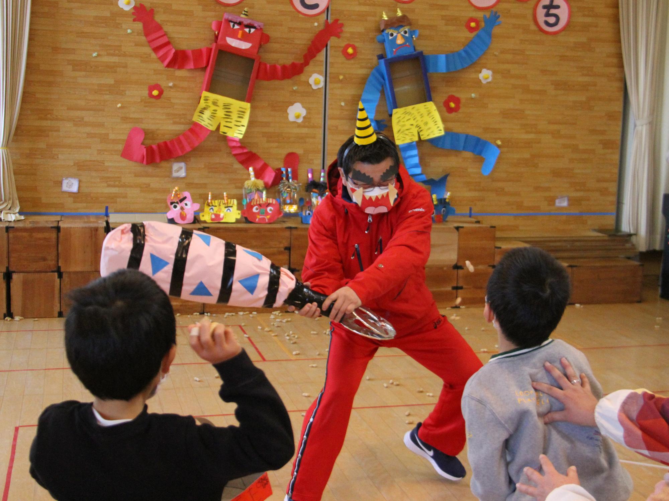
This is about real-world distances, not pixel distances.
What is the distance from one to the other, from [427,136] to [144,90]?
258cm

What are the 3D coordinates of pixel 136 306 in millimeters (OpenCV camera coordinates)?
(-357, 102, 1210)

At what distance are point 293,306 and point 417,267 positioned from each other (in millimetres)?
622

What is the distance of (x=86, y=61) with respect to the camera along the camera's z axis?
5652 millimetres

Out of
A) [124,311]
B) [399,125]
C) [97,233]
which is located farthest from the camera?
[399,125]

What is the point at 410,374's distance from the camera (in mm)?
4230

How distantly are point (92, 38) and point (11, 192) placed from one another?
1449 millimetres

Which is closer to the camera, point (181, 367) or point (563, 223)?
point (181, 367)

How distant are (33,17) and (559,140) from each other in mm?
4968

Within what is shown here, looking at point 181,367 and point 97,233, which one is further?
point 97,233

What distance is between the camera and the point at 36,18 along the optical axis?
217 inches

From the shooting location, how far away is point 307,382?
13.2 ft

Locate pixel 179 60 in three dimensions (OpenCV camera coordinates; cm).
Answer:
(-133, -163, 576)

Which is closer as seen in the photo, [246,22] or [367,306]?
[367,306]

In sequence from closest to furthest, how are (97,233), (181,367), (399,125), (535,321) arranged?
(535,321) → (181,367) → (97,233) → (399,125)

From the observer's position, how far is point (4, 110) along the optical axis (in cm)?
540

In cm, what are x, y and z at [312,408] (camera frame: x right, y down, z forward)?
(-8, 59, 250)

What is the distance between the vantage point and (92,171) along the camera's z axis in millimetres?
5762

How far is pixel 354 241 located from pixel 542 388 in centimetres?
116

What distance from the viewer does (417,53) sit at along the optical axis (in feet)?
20.2

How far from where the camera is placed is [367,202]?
8.42 feet

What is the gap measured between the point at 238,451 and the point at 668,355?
426 centimetres

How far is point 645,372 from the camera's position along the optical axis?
4.32m
